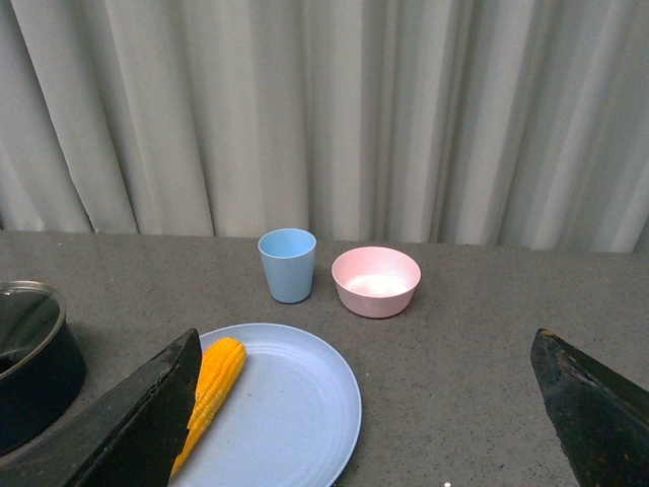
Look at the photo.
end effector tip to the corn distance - 34.6 cm
